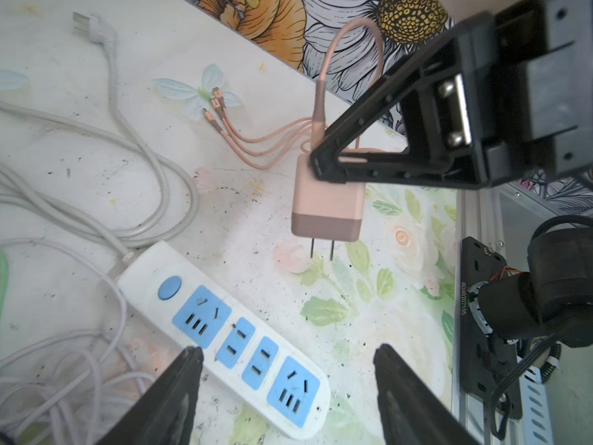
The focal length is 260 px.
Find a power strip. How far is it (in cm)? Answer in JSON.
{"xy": [250, 358], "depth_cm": 20.3}
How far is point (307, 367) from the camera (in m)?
0.213
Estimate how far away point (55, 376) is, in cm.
18.5
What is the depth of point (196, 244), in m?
0.260
